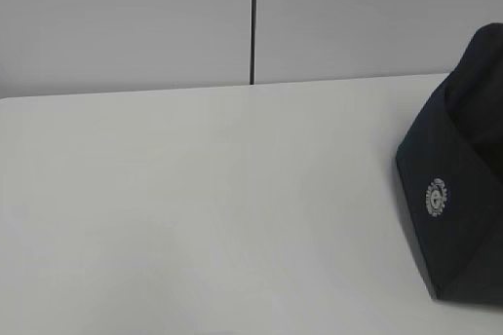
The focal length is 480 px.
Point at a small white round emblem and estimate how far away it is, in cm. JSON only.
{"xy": [436, 192], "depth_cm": 42.5}
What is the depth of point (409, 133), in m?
0.52
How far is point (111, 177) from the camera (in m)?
0.55
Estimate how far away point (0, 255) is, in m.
0.46
